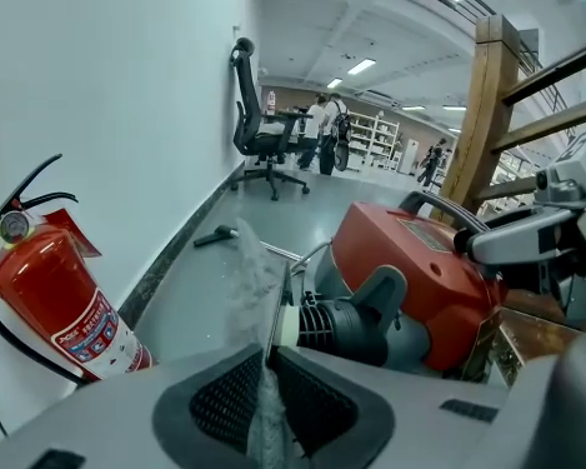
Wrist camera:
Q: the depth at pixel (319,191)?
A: 184.1 cm
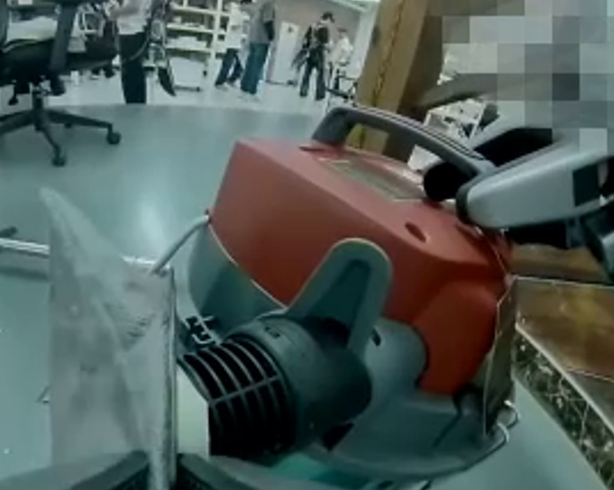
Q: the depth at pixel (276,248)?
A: 18.7 cm
